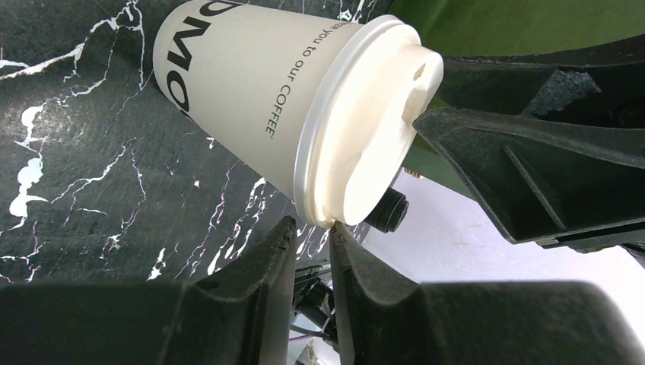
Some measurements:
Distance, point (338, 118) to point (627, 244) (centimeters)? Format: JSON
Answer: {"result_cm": 18.2}
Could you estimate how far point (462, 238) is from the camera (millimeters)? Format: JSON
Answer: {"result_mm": 736}
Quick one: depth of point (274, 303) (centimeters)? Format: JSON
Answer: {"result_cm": 7.7}
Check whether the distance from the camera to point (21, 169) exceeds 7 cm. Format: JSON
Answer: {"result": true}
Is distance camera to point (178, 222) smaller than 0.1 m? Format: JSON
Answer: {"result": false}
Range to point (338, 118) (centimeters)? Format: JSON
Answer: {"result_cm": 10.8}
